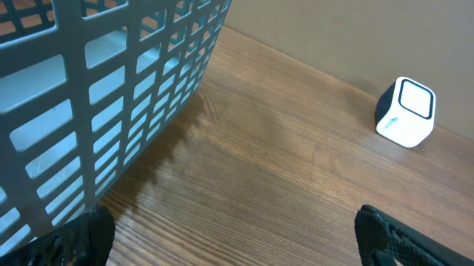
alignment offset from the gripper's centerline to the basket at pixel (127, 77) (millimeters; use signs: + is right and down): (-62, -41)
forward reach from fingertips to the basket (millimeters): 67
